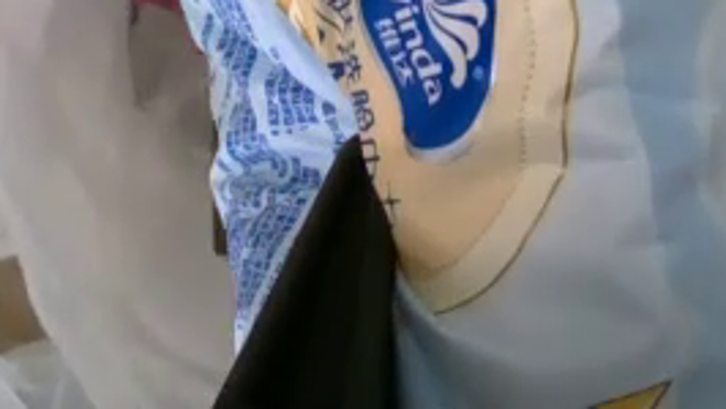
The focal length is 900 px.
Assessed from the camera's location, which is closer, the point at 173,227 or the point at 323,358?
the point at 323,358

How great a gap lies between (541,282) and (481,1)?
2.6cm

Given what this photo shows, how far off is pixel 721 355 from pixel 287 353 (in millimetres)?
41

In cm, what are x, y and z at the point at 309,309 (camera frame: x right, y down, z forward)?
(-0.5, 1.0, 9.1)

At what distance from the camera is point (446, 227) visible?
8.5 cm

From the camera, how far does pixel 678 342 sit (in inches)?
3.09

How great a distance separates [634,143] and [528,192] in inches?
0.41

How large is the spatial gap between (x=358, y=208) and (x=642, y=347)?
36mm

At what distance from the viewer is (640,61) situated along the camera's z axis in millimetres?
74

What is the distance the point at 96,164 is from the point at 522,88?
23.3 centimetres

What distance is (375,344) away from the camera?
0.286 feet

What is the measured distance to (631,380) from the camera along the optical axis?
8.1cm

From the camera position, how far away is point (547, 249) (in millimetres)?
80

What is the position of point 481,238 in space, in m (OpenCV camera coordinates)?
(0.011, 0.003, 0.083)

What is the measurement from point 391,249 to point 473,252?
0.014 meters

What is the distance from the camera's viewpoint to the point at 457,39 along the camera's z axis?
0.079 meters

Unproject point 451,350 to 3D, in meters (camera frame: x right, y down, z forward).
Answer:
(0.009, 0.014, 0.088)

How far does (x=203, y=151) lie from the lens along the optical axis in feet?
1.067

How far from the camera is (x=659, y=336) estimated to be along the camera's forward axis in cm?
7.9

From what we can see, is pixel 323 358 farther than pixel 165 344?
No
